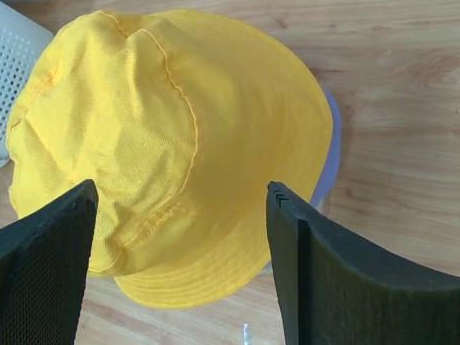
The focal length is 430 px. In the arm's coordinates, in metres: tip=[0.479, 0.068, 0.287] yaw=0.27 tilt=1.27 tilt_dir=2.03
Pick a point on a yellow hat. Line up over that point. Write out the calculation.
Yellow hat: at (170, 108)
Going straight down, the gripper lands at: (356, 253)
Gap right in the image ≈ -0.035 m
Gap up in the image ≈ 0.054 m
Image right, in the arm's axes = (cos(yaw), sin(yaw)) = (cos(0.27), sin(0.27)) = (0.964, 0.267)
Image up, in the arm's axes = (-sin(yaw), cos(yaw)) = (-0.267, 0.964)
Move = gap right * image right + gap up * image up = -0.035 * (0.964, 0.267) + 0.054 * (-0.267, 0.964) = (-0.048, 0.043) m
New position = tip + move = (0.479, 0.068) + (-0.048, 0.043) = (0.431, 0.111) m
Distance to move = sqrt((-0.048)^2 + 0.043^2) = 0.064 m
Lined up before the move (within 0.02 m)? 0.064 >= 0.02, so no
